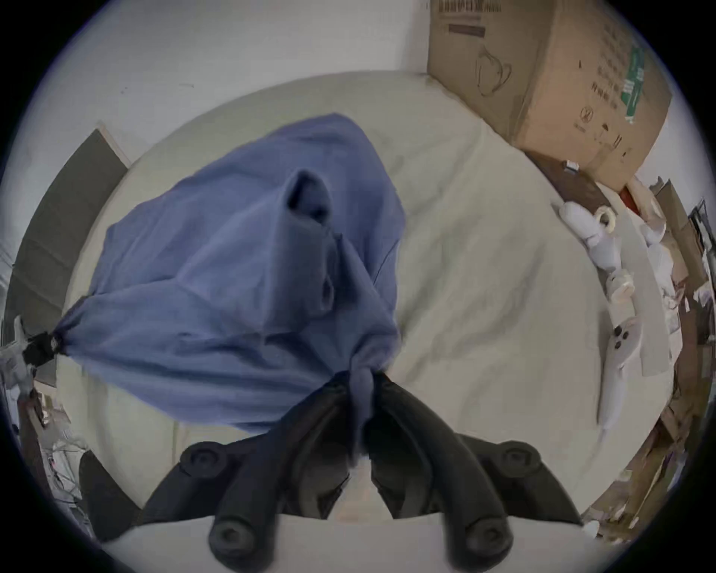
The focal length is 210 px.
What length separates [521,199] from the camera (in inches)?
8.05

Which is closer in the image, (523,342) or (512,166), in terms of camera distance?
(523,342)

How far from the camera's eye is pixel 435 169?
224 mm

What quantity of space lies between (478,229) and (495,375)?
13.9 centimetres

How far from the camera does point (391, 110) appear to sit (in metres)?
0.302

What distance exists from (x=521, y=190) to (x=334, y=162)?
24.9 centimetres

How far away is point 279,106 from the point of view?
0.362m

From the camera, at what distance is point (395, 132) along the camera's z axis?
0.263 metres

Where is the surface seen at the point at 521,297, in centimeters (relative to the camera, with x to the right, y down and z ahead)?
(15.2, 1.0, 15.9)

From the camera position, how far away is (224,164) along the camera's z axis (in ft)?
0.723

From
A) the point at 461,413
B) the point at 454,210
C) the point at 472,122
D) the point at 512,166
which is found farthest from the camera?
the point at 472,122

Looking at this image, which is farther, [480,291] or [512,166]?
[512,166]

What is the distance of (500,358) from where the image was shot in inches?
5.59

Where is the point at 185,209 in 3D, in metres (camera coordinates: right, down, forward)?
(-0.232, -0.104, 0.210)

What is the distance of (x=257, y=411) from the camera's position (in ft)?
0.425

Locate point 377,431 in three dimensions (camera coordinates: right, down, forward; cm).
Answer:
(0.8, 6.3, 7.8)

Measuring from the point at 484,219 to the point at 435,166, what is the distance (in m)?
0.094

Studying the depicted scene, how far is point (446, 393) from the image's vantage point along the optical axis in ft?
0.449

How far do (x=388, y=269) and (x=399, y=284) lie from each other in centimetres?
1.6

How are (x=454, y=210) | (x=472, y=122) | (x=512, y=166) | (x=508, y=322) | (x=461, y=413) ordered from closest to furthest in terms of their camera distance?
(x=461, y=413) < (x=508, y=322) < (x=454, y=210) < (x=512, y=166) < (x=472, y=122)

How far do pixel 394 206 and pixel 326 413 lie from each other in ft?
0.591

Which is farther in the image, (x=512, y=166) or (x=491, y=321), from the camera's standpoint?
(x=512, y=166)

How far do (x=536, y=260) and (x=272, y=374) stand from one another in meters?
0.272
